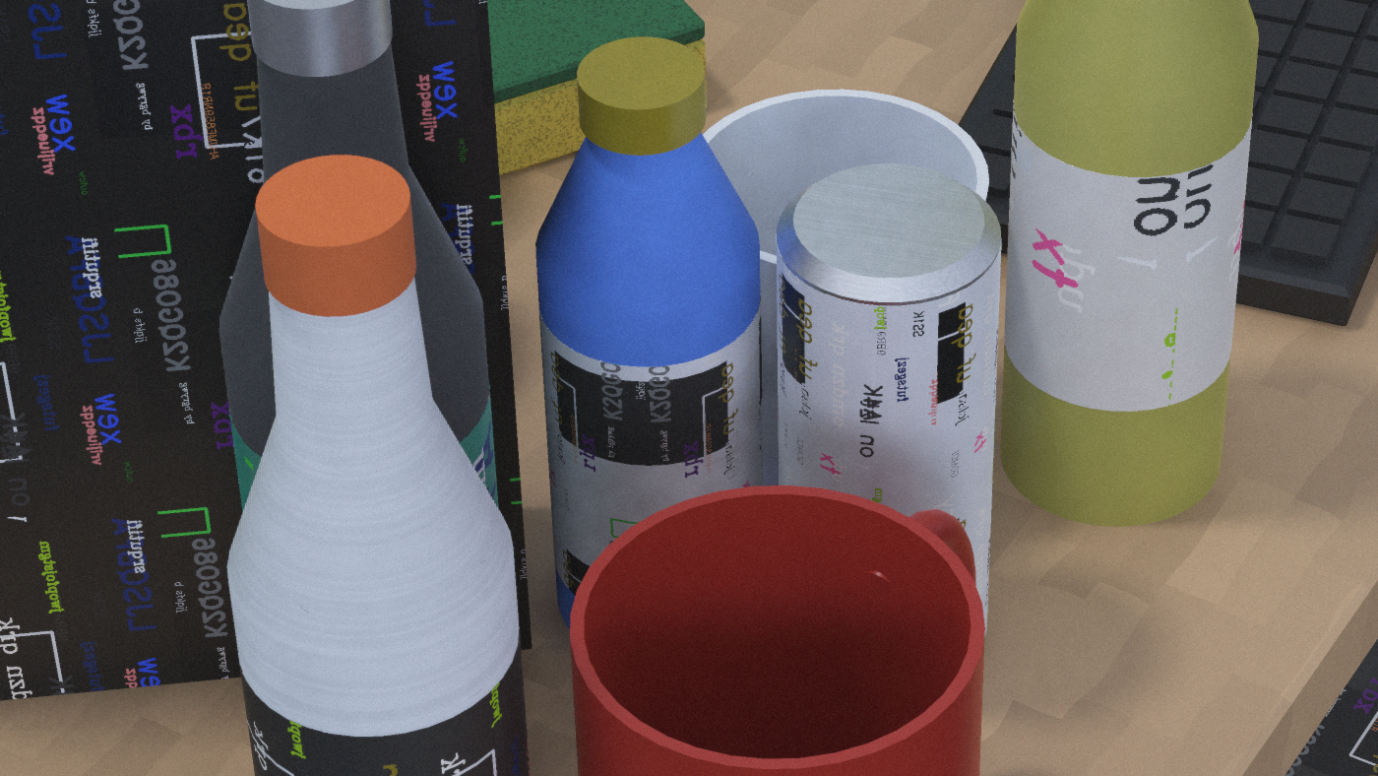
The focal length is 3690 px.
Depth to the can at pixel x=891, y=344, please. I need it in inches.
33.7 in
Depth to pixel x=964, y=117, please. I need it in inches.
43.6 in
Depth to pixel x=894, y=190, please. I need it in inches.
34.5 in
Depth to the bottle at pixel x=366, y=514, please. I need it in inches.
29.2 in
Depth to the mug at pixel x=781, y=641, please. I need it in inches.
33.6 in
